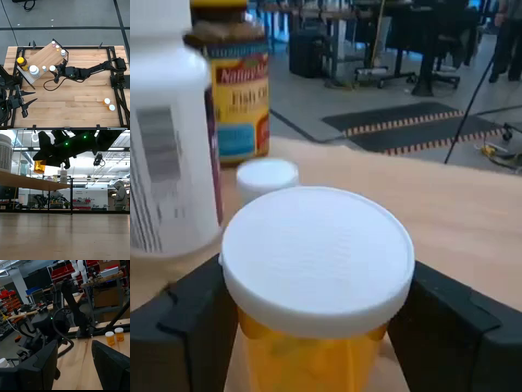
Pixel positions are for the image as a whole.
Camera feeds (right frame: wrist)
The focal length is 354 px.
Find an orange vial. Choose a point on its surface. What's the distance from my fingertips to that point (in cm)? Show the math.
Where the fingertips would meet: at (312, 256), depth ≈ 10.9 cm
Orange vial: at (316, 294), depth ≈ 7.4 cm
Forward = object depth − fingertip depth = 7.4 − 10.9 = -3.5 cm
Right of the fingertips ≈ -0.3 cm
Down from the fingertips ≈ 0.2 cm
Total distance = √(forward² + right² + down²) = √((-3.5)² + (-0.3)² + 0.2²) = 3.5 cm
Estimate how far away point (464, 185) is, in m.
0.263
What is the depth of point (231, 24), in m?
0.251
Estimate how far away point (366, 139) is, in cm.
292.1
